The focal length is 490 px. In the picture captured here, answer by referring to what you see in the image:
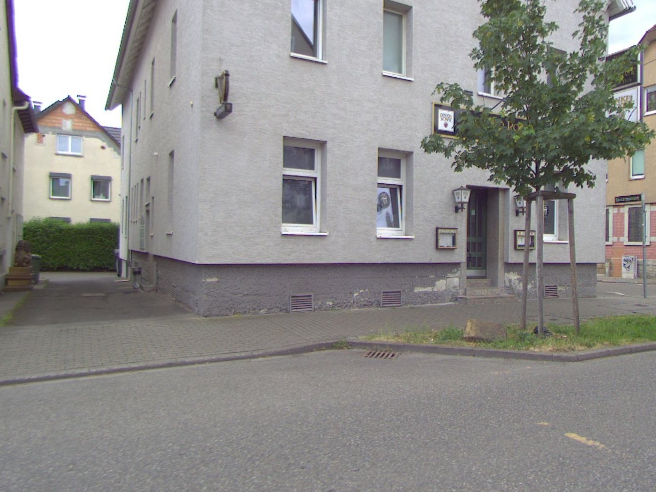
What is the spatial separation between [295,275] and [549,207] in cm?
781

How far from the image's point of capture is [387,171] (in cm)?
1108

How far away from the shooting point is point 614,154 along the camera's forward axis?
23.2 ft

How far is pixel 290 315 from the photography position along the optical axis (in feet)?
30.4

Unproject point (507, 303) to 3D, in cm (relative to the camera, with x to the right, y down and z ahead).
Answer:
(410, 126, 1117)

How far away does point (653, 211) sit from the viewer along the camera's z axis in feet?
77.9

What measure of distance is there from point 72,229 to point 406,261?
27868mm

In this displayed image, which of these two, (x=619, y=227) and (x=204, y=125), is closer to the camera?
(x=204, y=125)

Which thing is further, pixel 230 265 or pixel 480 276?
pixel 480 276

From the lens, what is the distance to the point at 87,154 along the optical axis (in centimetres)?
3506

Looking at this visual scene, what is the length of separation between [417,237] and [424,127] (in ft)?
7.81

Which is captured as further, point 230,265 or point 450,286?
point 450,286

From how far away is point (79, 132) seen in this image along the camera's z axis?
3487 centimetres

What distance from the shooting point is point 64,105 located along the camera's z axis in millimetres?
34379

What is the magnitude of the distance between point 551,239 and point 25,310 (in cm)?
1234

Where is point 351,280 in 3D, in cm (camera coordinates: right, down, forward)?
(52, 70, 1044)

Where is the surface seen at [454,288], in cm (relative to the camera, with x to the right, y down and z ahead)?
(300, 97, 1166)

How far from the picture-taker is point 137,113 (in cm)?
1738

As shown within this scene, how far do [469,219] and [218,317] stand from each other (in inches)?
287

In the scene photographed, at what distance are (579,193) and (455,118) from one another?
708 cm

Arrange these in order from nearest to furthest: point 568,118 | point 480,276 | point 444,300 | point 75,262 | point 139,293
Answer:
point 568,118 < point 444,300 < point 480,276 < point 139,293 < point 75,262

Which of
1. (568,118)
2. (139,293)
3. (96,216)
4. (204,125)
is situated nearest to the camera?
(568,118)

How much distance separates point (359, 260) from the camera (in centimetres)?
1050
